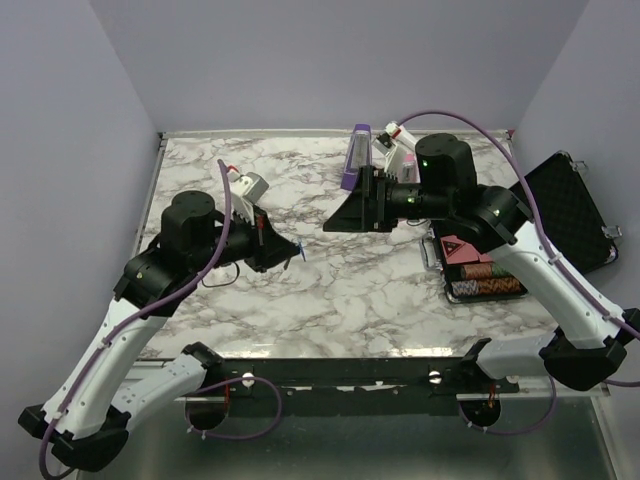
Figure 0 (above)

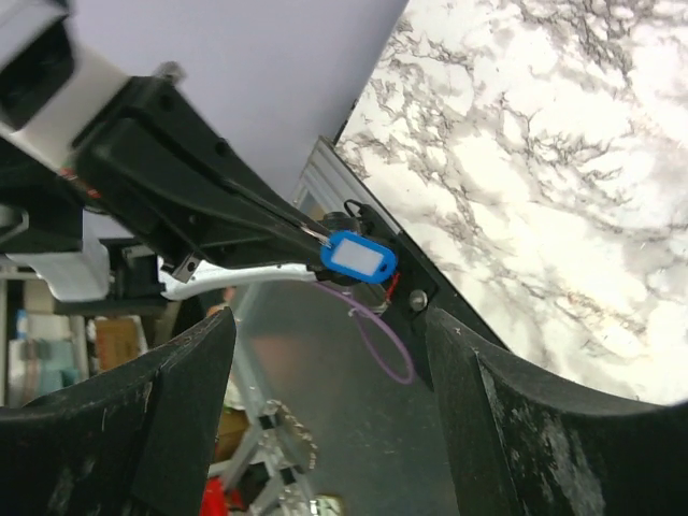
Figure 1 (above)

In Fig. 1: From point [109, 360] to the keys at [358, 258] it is 2322 millimeters.
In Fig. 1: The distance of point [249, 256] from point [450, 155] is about 399 millimeters.
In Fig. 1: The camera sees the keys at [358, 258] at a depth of 227 millimeters.
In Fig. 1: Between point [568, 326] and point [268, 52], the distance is 559 millimeters.
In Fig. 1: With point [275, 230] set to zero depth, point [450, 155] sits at 351 millimeters.
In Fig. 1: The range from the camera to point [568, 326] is 439 millimeters.
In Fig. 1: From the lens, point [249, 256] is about 245 millimeters away.
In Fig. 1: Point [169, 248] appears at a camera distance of 240 millimeters.
